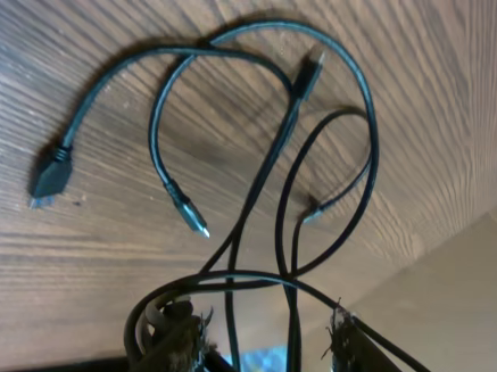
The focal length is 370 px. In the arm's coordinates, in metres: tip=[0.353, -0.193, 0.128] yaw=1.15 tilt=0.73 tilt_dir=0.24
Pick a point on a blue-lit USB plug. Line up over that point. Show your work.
Blue-lit USB plug: pixel (54, 166)
Where the gripper would land: (119, 44)
Gap right in the image ≈ -0.050 m
Gap up in the image ≈ -0.044 m
Image right, in the arm's axes = (cos(yaw), sin(yaw)) = (cos(1.15), sin(1.15)) = (0.408, 0.913)
Image up, in the arm's axes = (-sin(yaw), cos(yaw)) = (-0.913, 0.408)
Move = gap right × image right + gap up × image up = -0.050 × (0.408, 0.913) + (-0.044) × (-0.913, 0.408) = (0.020, -0.064) m
Target = tip + move = (0.353, -0.193) + (0.020, -0.064) = (0.373, -0.257) m
Distance to move = √(0.020² + (-0.064)²) = 0.067 m
Lined up before the move (within 0.02 m)? 0.067 ≥ 0.02, so no
